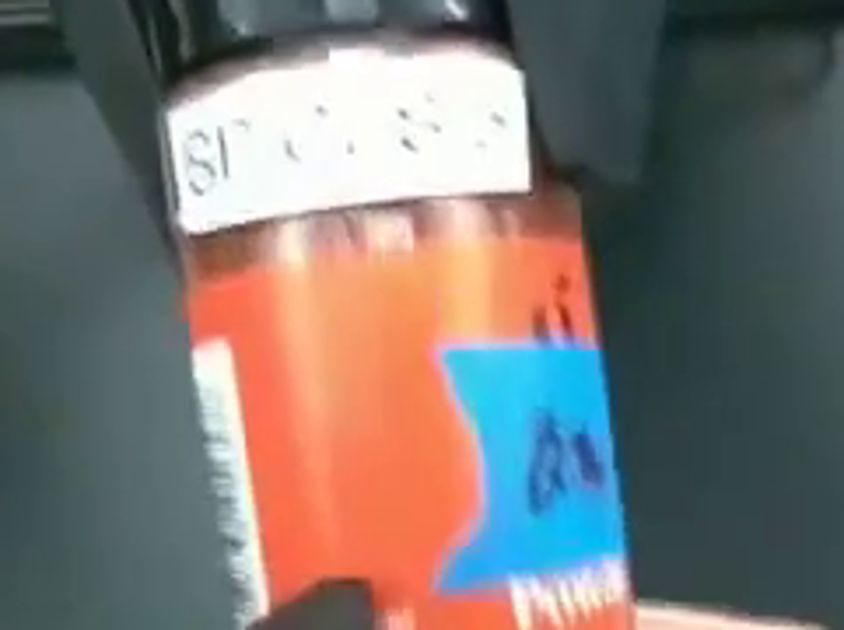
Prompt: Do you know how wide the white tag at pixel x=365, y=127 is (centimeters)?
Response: approx. 1.4 centimetres

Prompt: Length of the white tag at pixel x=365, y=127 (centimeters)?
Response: approx. 3.6 centimetres

